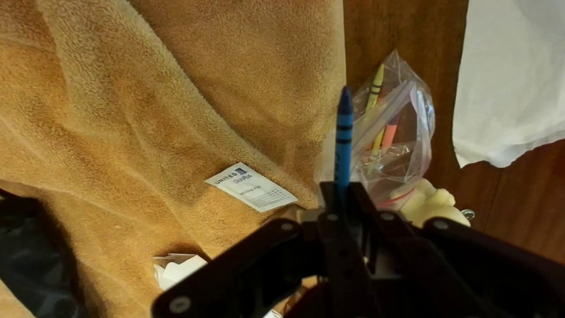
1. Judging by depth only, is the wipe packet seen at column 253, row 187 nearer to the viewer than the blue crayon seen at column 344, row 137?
Nope.
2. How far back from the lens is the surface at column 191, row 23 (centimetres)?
~25.6 centimetres.
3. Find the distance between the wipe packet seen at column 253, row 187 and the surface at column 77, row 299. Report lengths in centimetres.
~25.7 centimetres.
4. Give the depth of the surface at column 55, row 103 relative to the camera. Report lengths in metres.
~0.271 metres.
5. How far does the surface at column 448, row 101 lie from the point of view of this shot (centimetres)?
~31.6 centimetres.
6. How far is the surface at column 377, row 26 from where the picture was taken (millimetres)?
~269 millimetres.
